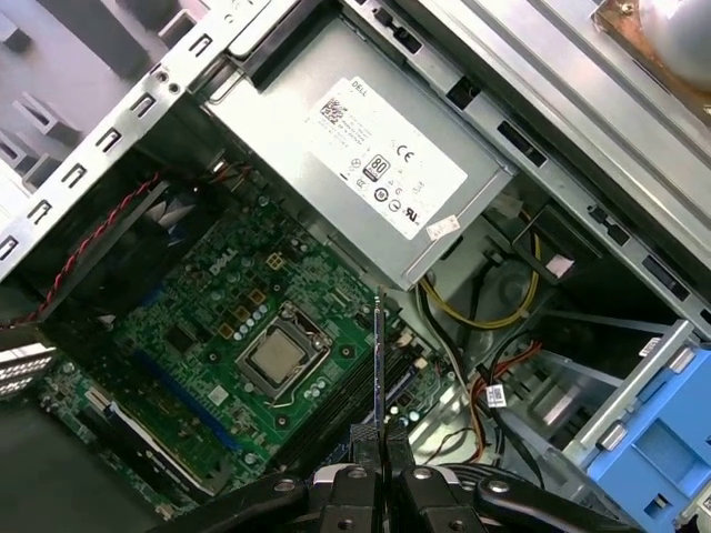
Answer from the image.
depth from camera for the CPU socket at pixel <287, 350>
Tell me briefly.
In camera coordinates, the CPU socket at pixel <287, 350> has a depth of 34.5 centimeters.
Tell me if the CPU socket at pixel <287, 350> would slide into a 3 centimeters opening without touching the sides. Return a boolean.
False
